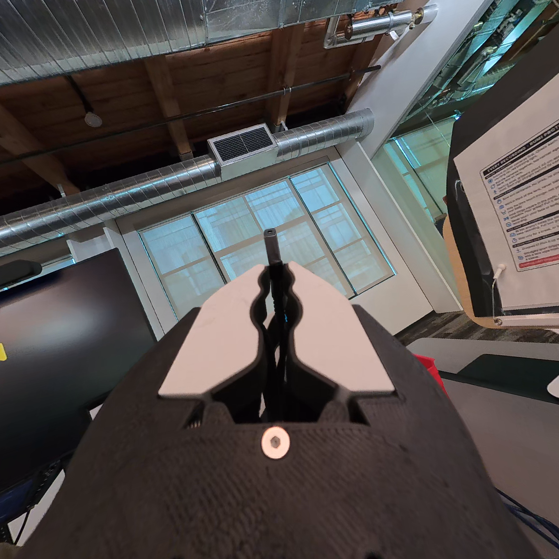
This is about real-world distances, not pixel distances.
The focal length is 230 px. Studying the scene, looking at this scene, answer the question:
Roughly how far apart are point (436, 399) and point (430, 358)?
0.484 m

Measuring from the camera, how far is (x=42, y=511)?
195.2 centimetres

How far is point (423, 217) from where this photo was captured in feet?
10.791

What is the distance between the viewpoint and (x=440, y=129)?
4328mm

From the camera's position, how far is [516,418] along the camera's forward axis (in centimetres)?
37.1

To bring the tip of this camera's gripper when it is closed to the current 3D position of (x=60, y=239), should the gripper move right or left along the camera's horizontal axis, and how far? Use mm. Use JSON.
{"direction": "left", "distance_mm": 2511}

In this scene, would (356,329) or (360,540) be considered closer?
(360,540)

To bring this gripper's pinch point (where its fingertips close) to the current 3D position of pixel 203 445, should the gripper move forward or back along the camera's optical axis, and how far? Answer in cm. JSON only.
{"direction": "back", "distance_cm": 9.5}

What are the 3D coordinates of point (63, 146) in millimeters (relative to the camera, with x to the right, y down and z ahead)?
(-1722, -1056, 1868)

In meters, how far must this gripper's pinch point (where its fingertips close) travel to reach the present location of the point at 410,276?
3.830

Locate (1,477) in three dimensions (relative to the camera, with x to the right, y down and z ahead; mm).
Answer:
(-1363, 969, 1149)

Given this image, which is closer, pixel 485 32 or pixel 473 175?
pixel 473 175

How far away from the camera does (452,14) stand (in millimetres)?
1992

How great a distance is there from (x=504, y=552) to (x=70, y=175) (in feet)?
11.809

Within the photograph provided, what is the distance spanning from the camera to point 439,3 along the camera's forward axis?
2.033 metres

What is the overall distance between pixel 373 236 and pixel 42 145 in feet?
12.809

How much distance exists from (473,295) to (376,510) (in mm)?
525

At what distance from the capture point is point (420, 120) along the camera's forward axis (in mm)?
4151

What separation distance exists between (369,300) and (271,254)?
3392 mm

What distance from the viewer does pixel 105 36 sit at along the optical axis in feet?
3.998

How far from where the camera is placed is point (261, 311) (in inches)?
4.16

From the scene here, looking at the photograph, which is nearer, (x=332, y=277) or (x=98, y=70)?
(x=98, y=70)

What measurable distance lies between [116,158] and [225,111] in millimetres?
1358

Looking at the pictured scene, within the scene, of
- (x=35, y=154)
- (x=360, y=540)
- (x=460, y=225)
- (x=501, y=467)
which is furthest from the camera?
(x=35, y=154)

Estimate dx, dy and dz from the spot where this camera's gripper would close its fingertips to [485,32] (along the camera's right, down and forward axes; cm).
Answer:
(219.7, -262.7, 235.8)

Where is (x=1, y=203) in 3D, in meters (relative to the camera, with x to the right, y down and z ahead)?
(-2.879, -0.789, 2.430)

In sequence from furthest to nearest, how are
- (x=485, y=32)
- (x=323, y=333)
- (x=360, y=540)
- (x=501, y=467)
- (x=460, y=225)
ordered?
(x=485, y=32), (x=460, y=225), (x=501, y=467), (x=323, y=333), (x=360, y=540)
